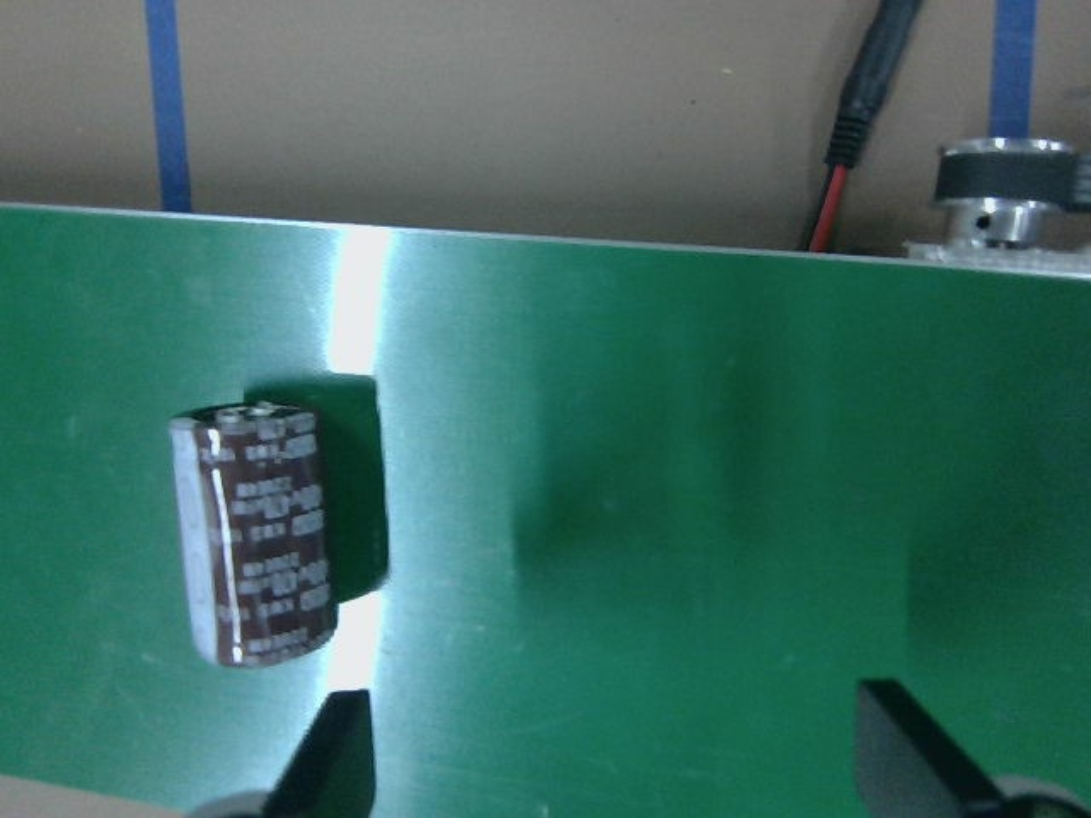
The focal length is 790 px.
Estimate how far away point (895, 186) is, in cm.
21.4
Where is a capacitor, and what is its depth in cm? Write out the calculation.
Location: (248, 469)
Edge pixels: (241, 405), (267, 663)
Apparent span = √((267 − 241)² + (663 − 405)²) = 259 px
True span ≈ 5.8 cm
Depth = focal length × true span ÷ apparent span = 790 × 5.8 ÷ 259 = 17.7 cm
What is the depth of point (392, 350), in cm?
17.7
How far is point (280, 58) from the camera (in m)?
0.237
